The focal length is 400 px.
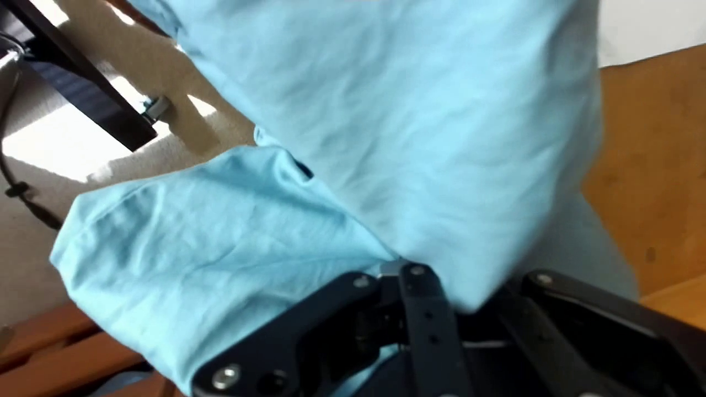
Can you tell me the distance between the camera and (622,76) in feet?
0.803

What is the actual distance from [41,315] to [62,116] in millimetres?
730

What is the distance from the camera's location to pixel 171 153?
1046 mm

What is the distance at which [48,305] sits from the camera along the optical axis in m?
1.286

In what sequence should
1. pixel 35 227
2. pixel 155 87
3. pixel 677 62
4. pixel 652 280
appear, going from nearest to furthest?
1. pixel 677 62
2. pixel 652 280
3. pixel 155 87
4. pixel 35 227

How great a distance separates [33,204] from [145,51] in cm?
55.7

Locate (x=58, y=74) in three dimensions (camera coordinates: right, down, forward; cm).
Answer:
(-56.4, -24.1, 76.9)

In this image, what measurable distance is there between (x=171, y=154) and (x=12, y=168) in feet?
1.277

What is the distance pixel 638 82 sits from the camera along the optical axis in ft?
0.816

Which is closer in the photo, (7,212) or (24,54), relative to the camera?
(24,54)

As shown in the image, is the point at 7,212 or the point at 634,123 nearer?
the point at 634,123

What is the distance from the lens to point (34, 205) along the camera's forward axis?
1083 millimetres

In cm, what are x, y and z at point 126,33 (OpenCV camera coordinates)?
(-49.1, -36.0, 86.8)

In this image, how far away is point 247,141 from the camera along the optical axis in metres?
1.058

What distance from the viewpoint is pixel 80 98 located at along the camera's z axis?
807 mm

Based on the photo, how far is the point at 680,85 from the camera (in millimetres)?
254

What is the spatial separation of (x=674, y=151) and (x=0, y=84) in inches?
47.78

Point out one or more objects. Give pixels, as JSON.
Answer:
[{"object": "towel", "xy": [413, 110]}]
